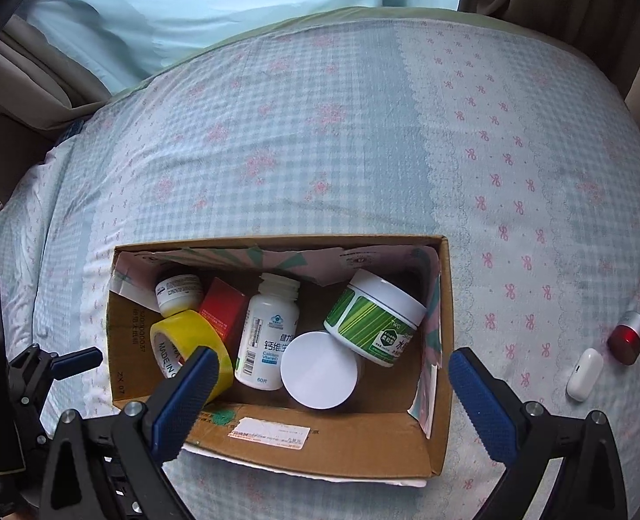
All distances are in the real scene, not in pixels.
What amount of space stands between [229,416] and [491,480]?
28.8cm

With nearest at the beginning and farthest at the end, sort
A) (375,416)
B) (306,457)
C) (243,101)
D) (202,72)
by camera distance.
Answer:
(306,457) → (375,416) → (243,101) → (202,72)

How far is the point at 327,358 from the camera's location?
0.214 meters

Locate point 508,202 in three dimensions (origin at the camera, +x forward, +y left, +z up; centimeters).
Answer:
(23.7, -20.1, 6.5)

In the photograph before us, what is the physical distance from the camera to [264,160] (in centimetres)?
31.9

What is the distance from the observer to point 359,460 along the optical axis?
154 millimetres

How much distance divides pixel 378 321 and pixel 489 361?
5.40 inches

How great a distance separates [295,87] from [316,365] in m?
0.364

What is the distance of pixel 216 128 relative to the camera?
359 millimetres

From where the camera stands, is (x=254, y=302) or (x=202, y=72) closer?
(x=254, y=302)

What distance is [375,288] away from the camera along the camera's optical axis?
7.60 inches

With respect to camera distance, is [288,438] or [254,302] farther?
[254,302]

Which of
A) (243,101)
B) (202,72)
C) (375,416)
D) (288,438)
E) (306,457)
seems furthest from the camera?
(202,72)

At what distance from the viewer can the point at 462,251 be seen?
0.242 meters

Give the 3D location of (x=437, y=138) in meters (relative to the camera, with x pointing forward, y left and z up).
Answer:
(0.270, -0.133, 0.141)

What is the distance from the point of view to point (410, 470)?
13.5 centimetres

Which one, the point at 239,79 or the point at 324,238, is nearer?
the point at 324,238

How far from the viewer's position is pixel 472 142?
259mm

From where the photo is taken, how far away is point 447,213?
0.828 ft

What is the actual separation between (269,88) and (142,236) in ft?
0.972

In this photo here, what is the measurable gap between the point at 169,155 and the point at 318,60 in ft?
0.913

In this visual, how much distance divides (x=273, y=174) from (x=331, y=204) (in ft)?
0.280

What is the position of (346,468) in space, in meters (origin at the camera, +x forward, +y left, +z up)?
(0.146, -0.017, -0.143)
